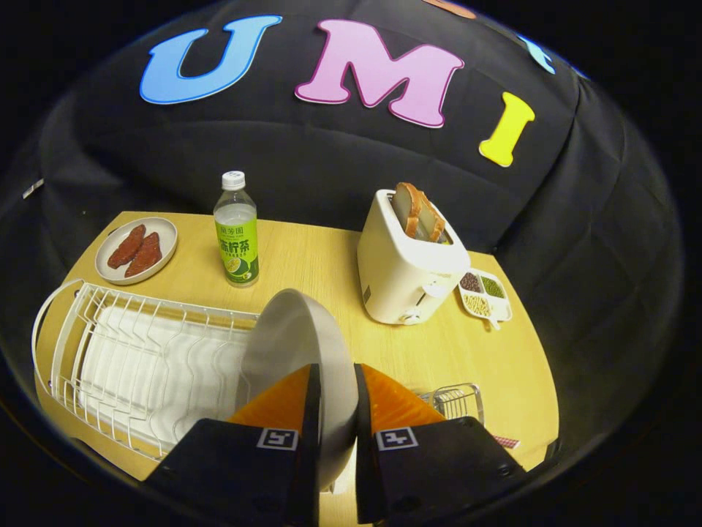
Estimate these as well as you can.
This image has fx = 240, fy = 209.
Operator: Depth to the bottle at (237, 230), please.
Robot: Around 27.3cm
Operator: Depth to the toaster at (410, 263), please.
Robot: Around 27.6cm
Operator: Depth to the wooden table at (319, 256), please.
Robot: Around 44.9cm
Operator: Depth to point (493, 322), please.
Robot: Around 39.9cm
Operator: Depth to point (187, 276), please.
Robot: Around 34.1cm
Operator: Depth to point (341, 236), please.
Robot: Around 51.0cm
